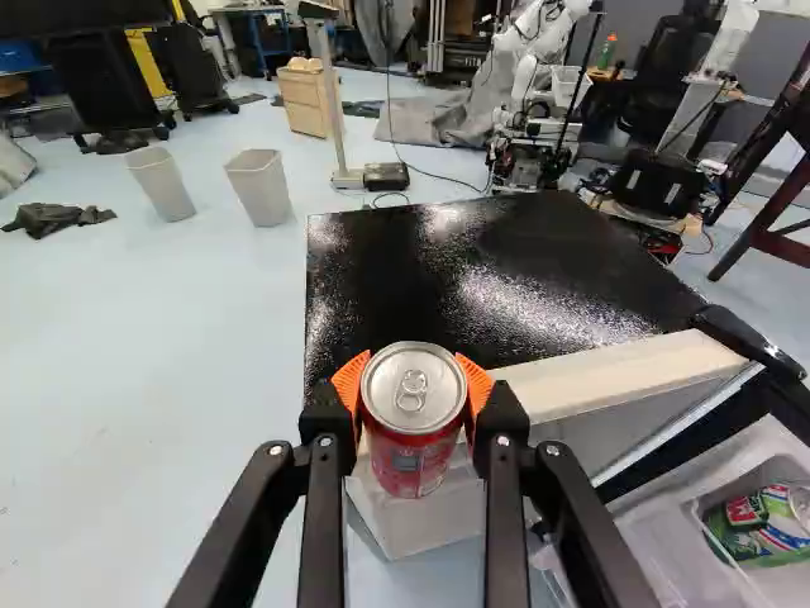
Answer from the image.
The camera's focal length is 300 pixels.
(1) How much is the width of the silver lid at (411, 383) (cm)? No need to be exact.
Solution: about 6 cm
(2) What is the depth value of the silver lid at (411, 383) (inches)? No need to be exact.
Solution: about 6 in
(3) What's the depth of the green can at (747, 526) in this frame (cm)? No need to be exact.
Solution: about 28 cm
